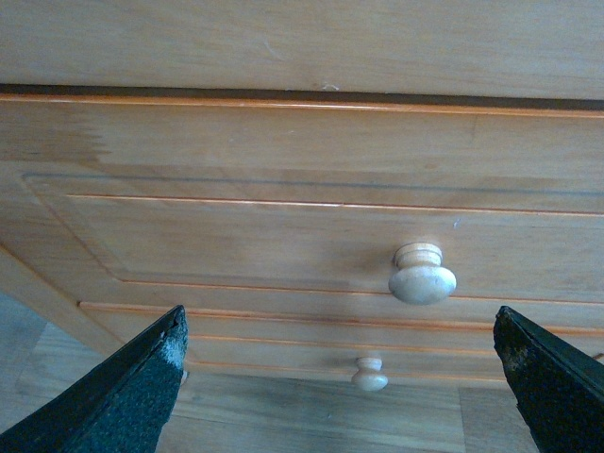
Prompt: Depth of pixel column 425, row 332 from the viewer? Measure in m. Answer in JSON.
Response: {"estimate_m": 0.227}

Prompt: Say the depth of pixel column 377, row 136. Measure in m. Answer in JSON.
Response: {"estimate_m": 0.103}

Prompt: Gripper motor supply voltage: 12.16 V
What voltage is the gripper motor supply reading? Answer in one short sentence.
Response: The gripper motor supply reads 12.16 V.

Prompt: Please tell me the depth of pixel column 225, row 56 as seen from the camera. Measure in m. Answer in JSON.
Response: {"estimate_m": 0.087}

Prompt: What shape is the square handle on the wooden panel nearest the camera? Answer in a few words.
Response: It's a round knob, not square.

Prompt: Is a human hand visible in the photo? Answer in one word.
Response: No

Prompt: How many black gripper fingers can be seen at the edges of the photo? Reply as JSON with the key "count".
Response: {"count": 2}

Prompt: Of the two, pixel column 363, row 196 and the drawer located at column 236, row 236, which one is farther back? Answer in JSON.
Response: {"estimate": "drawer located at column 236, row 236"}

